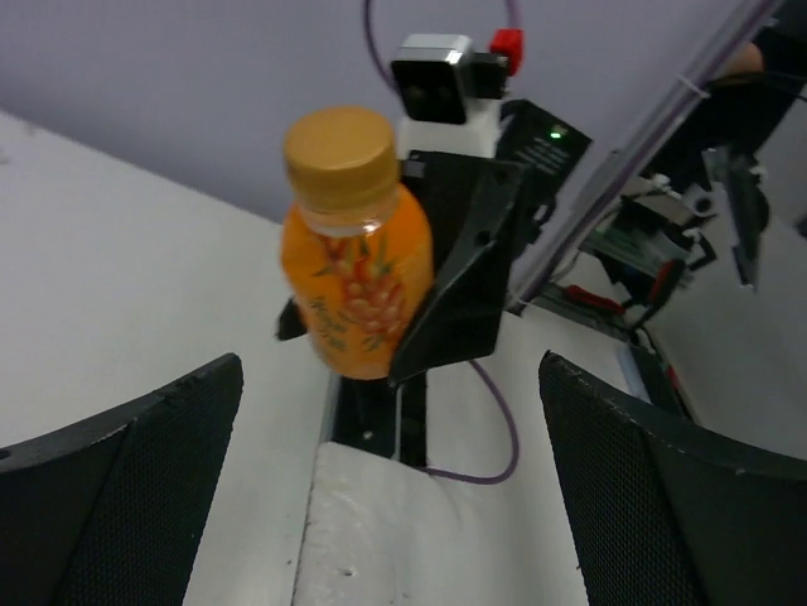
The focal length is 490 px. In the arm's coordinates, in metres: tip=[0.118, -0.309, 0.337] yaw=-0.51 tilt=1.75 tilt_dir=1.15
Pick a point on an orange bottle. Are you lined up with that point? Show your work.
Orange bottle: at (357, 234)
Where the gripper would land if lowered straight down: below the image
Error right in the image ≈ -0.020 m
Error up in the image ≈ 0.051 m
Image right, in the arm's axes = (cos(yaw), sin(yaw)) = (cos(-0.51), sin(-0.51)) = (0.873, -0.488)
Image up, in the arm's axes = (-sin(yaw), cos(yaw)) = (0.488, 0.873)
Move = error right × image right + error up × image up = -0.020 × (0.873, -0.488) + 0.051 × (0.488, 0.873) = (0.007, 0.054) m
New position = tip + move = (0.118, -0.309) + (0.007, 0.054) = (0.125, -0.255) m
Length of the move = √(0.007² + 0.054²) = 0.054 m
Lined up (within 0.02 m)? 0.054 ≥ 0.02, so no
